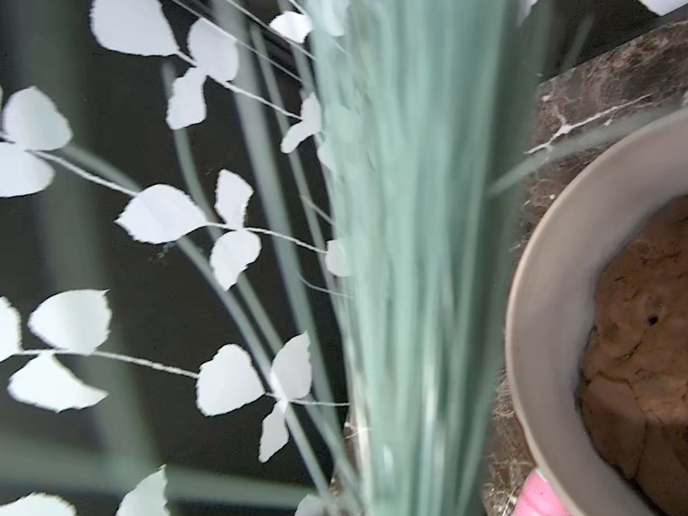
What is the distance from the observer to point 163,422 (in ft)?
2.014

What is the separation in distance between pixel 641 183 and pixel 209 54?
2.093 ft

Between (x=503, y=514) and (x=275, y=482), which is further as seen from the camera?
(x=275, y=482)

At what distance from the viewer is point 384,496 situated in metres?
0.061

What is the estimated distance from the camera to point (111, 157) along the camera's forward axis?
1.974 feet

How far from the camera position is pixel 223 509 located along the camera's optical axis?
2.092 ft

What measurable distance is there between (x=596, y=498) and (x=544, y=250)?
0.420 ft

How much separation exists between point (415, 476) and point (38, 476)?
66.0 centimetres

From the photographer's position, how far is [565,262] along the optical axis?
0.235 metres

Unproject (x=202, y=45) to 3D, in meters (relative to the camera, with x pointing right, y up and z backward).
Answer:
(-0.204, 0.301, -0.653)

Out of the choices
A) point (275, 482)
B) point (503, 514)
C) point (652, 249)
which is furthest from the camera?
point (275, 482)

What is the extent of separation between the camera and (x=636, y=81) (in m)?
0.370

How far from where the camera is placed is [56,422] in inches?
22.39

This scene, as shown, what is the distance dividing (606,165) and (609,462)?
16.2cm

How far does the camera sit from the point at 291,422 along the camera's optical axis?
2.244ft

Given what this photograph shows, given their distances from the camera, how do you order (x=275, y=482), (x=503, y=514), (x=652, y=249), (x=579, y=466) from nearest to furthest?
(x=579, y=466), (x=652, y=249), (x=503, y=514), (x=275, y=482)

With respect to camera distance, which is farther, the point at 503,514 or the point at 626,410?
the point at 503,514

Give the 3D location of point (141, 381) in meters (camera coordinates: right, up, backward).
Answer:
(-0.267, -0.159, -0.606)

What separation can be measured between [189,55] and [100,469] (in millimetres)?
549

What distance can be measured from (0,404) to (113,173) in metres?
0.285

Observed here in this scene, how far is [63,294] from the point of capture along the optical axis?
57.6 centimetres

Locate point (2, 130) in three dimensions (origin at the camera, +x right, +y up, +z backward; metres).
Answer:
(-0.394, 0.142, -0.559)

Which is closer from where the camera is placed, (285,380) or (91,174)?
(91,174)
